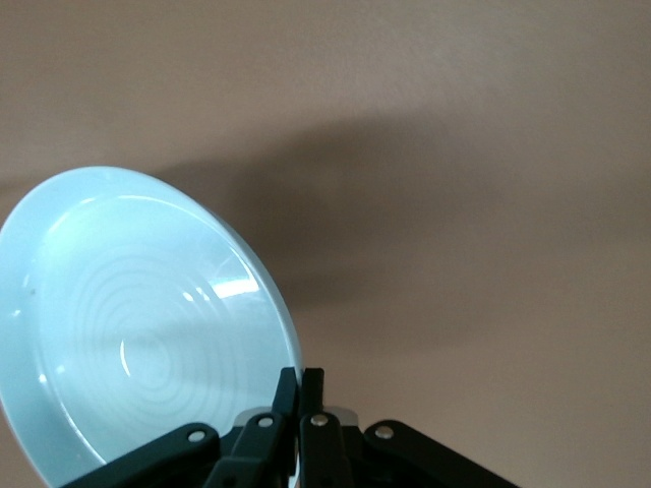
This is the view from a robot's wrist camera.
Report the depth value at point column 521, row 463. approximately 348 mm
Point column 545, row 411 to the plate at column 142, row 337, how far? approximately 321 mm
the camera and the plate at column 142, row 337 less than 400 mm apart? yep
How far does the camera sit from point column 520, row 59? approximately 245 mm
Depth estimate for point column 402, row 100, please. approximately 260 mm
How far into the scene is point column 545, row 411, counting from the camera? approximately 328 mm
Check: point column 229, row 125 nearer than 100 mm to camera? nope
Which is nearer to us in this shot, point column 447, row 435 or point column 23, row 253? point column 23, row 253
